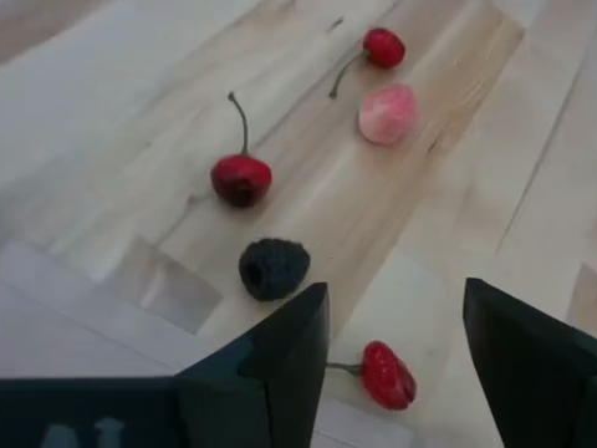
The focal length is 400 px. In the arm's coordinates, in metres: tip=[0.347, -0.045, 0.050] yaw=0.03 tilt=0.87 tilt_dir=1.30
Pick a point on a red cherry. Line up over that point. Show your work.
Red cherry: at (388, 376)
Going straight down, the gripper lands at: (338, 337)
Offset right in the picture ≈ 0.016 m
Offset up in the picture ≈ -0.015 m
Picture right, in the arm's axes = (cos(yaw), sin(yaw)) = (cos(0.03), sin(0.03)) = (1.000, 0.030)
Picture up, in the arm's axes = (-sin(yaw), cos(yaw)) = (-0.030, 1.000)
Move = offset right · picture right + offset up · picture up = 0.016 · (1.000, 0.030) + (-0.015) · (-0.030, 1.000) = (0.016, -0.015) m
Goal = tip + move = (0.347, -0.045) + (0.016, -0.015) = (0.363, -0.060) m
Length of the move = √(0.016² + (-0.015)²) = 0.022 m
Already lined up (within 0.02 m)? 0.022 ≥ 0.02, so no
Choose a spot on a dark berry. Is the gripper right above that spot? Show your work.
Dark berry: at (274, 269)
Going straight down, the gripper lands at: (338, 337)
Offset right in the picture ≈ -0.028 m
Offset up in the picture ≈ 0.019 m
Picture right, in the arm's axes = (cos(yaw), sin(yaw)) = (cos(0.03), sin(0.03)) = (1.000, 0.030)
Picture up, in the arm's axes = (-sin(yaw), cos(yaw)) = (-0.030, 1.000)
Move = offset right · picture right + offset up · picture up = -0.028 · (1.000, 0.030) + 0.019 · (-0.030, 1.000) = (-0.029, 0.018) m
Goal = tip + move = (0.347, -0.045) + (-0.029, 0.018) = (0.318, -0.027) m
Length of the move = √((-0.029)² + 0.018²) = 0.034 m
Lined up (within 0.02 m)? 0.034 ≥ 0.02, so no
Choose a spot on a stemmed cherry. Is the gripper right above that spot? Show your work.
Stemmed cherry: at (241, 181)
Going straight down, the gripper lands at: (338, 337)
Offset right in the picture ≈ -0.043 m
Offset up in the picture ≈ 0.053 m
Picture right, in the arm's axes = (cos(yaw), sin(yaw)) = (cos(0.03), sin(0.03)) = (1.000, 0.030)
Picture up, in the arm's axes = (-sin(yaw), cos(yaw)) = (-0.030, 1.000)
Move = offset right · picture right + offset up · picture up = -0.043 · (1.000, 0.030) + 0.053 · (-0.030, 1.000) = (-0.045, 0.052) m
Goal = tip + move = (0.347, -0.045) + (-0.045, 0.052) = (0.302, 0.007) m
Length of the move = √((-0.045)² + 0.052²) = 0.069 m
Lined up (within 0.02 m)? 0.069 ≥ 0.02, so no
